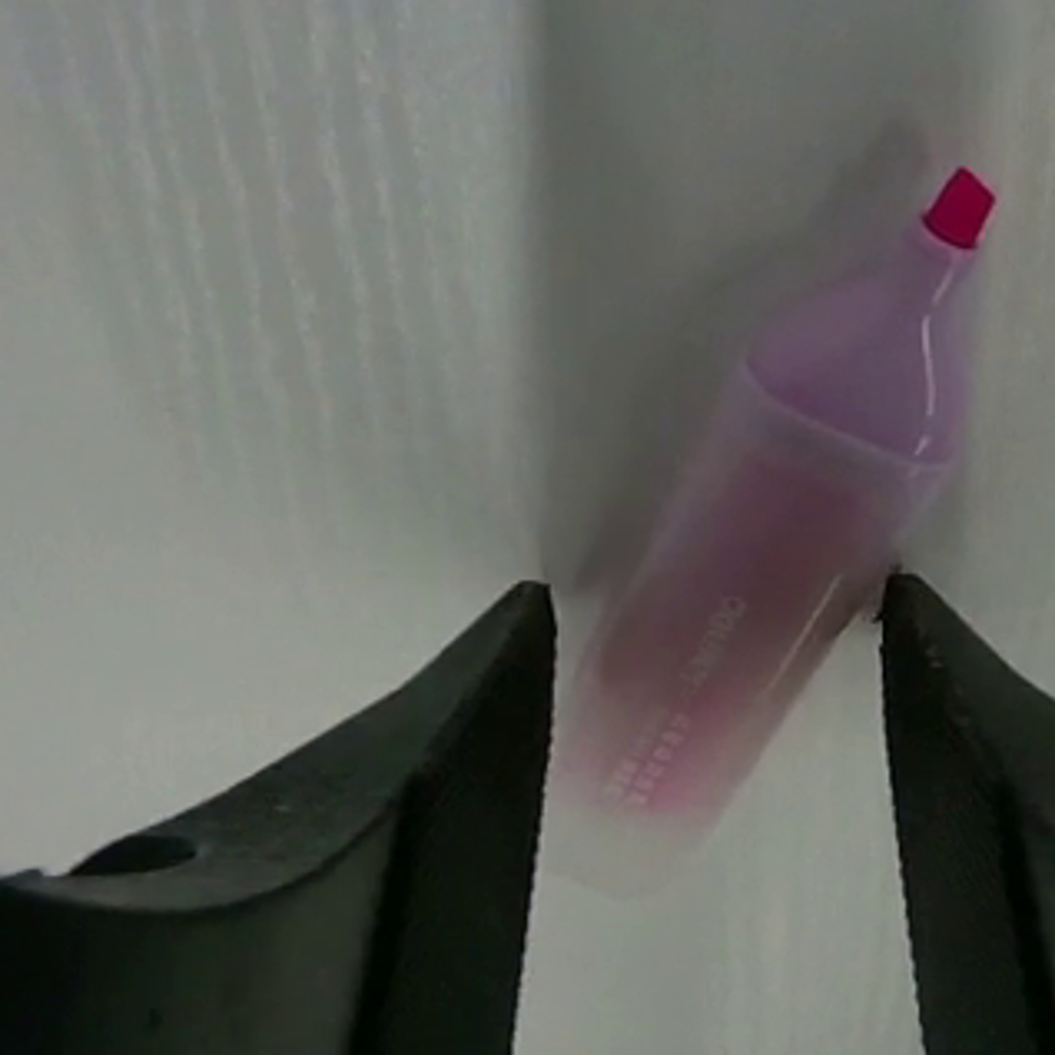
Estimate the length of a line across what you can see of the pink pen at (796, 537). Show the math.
Actual span ≈ 2.4 cm
Edge pixels: (689, 473), (876, 586)
Span in the image = sqrt((876 - 689)^2 + (586 - 473)^2) = 218 px
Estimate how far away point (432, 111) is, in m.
0.12
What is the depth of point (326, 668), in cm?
16.6
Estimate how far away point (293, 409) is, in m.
0.14
